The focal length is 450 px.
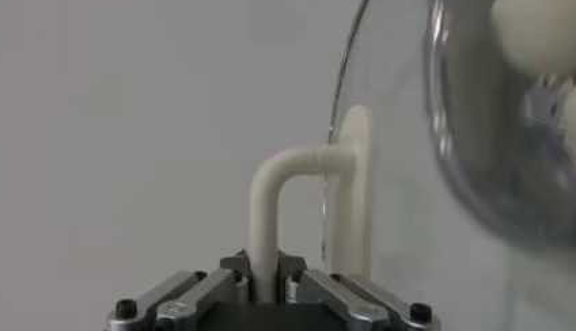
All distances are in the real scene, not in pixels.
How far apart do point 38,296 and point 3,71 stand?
0.881ft

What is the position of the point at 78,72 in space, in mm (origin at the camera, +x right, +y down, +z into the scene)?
(-243, -108, 492)

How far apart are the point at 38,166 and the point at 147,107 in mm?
145

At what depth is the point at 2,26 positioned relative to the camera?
479 mm

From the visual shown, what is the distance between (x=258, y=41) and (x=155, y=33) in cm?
12.0

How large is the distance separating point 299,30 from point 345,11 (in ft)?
0.190

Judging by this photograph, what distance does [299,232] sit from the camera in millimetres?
539

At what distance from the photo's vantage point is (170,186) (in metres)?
0.514

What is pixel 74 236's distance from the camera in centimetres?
50.6

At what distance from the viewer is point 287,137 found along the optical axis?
0.525 meters

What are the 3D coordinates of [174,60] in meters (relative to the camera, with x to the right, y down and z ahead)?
(-0.132, -0.122, 0.503)

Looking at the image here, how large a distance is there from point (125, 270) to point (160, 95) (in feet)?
0.691

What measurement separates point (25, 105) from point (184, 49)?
19.7cm

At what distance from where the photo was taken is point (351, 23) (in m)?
0.523

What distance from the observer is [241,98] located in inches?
20.29

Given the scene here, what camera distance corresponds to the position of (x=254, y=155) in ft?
1.717

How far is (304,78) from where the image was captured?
1.712ft

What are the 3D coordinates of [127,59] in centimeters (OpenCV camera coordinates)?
(-18.6, -12.3, 49.7)
